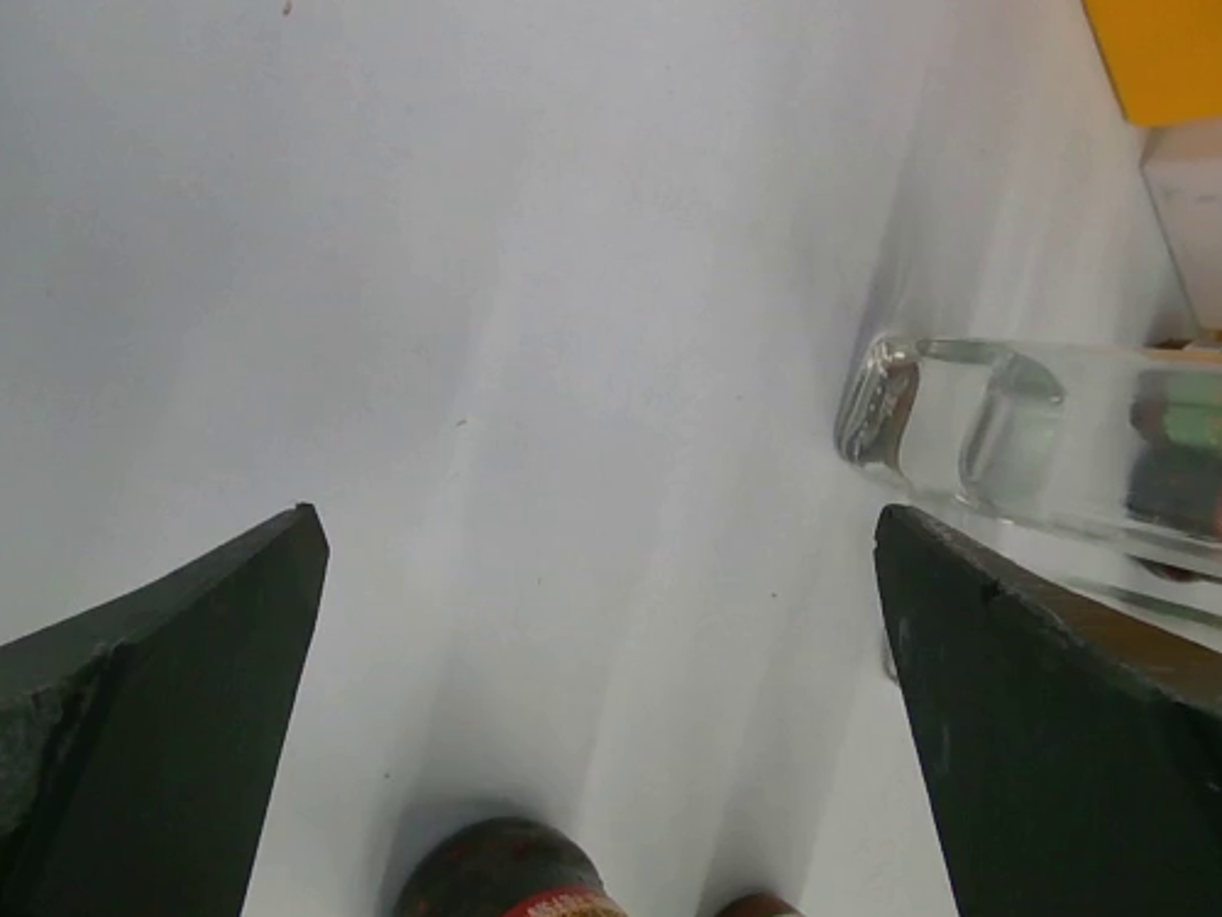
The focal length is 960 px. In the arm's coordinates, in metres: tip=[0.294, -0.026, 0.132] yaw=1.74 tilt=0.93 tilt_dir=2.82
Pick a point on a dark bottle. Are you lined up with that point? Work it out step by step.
Dark bottle: pixel (504, 913)
Spot straight below the gripper: (356, 449)
Offset right in the picture ≈ 0.024 m
Offset up in the picture ≈ -0.121 m
Picture right, in the arm's axes = (cos(yaw), sin(yaw)) = (cos(1.74), sin(1.74)) = (-0.168, 0.986)
Picture up, in the arm's axes = (-sin(yaw), cos(yaw)) = (-0.986, -0.168)
Move = offset right × picture right + offset up × picture up = 0.024 × (-0.168, 0.986) + (-0.121) × (-0.986, -0.168) = (0.115, 0.044) m
New position = tip + move = (0.294, -0.026) + (0.115, 0.044) = (0.409, 0.018) m
Length of the move = √(0.115² + 0.044²) = 0.123 m
Lined up (within 0.02 m)? 0.123 ≥ 0.02, so no
